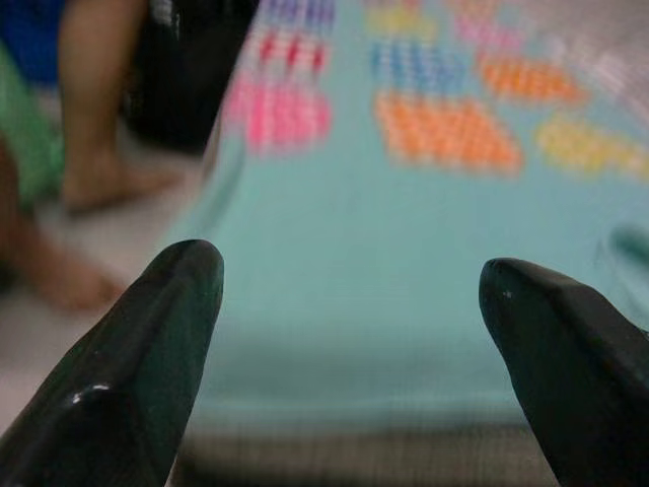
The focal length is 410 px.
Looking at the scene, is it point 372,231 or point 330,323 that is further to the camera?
point 372,231

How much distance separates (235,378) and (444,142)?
1.010 ft

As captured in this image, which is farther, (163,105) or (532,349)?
(163,105)

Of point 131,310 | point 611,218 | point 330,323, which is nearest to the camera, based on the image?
point 131,310

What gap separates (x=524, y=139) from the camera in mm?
453

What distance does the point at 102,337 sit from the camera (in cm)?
6.2

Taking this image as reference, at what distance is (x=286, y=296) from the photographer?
25.2 cm

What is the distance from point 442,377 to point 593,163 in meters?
0.327

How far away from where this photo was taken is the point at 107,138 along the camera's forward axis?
80.3cm

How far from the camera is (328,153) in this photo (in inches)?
14.64

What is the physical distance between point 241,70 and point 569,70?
52.8 centimetres

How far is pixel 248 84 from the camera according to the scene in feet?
1.440

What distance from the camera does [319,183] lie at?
0.338 metres

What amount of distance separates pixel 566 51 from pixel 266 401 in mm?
804

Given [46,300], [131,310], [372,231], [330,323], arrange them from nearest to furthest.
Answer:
1. [131,310]
2. [330,323]
3. [372,231]
4. [46,300]

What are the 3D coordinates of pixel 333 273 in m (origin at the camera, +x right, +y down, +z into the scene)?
(0.002, 0.020, 0.270)

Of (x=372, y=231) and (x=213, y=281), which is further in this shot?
(x=372, y=231)

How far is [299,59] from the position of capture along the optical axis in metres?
0.520

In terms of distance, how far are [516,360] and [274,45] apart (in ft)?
1.796

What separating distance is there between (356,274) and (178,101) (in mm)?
781

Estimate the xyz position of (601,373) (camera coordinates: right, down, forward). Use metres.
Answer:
(0.040, 0.019, 0.060)

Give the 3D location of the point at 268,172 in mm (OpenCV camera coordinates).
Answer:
(-50, -57, 338)

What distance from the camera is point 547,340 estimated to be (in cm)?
7.4
